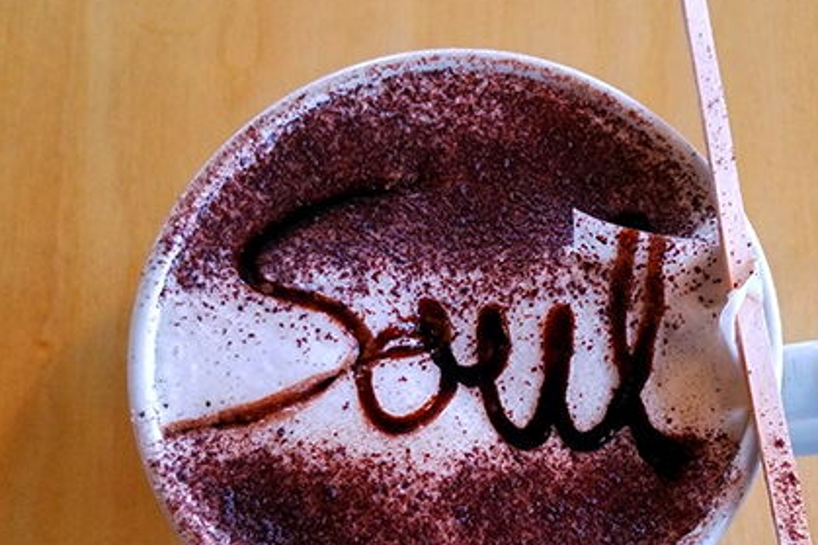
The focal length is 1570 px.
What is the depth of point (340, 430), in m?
0.29
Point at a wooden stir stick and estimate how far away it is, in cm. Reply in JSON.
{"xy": [762, 377], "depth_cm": 28.4}
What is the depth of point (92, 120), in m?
0.36
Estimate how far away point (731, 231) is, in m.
0.29
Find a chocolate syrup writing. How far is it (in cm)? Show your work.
Position in the image: (489, 366)
Opposite edges: (172, 424), (649, 370)
Apparent span = √((649 − 172)² + (424 − 370)²) = 480 px
Real span ≈ 8.9 cm
Distance = focal length × real span / apparent span = 1570 × 8.9 / 480 = 29.1 cm
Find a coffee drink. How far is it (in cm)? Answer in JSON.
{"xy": [444, 356], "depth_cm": 29.4}
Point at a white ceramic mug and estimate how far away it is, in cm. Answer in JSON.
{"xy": [809, 391], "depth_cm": 28.9}
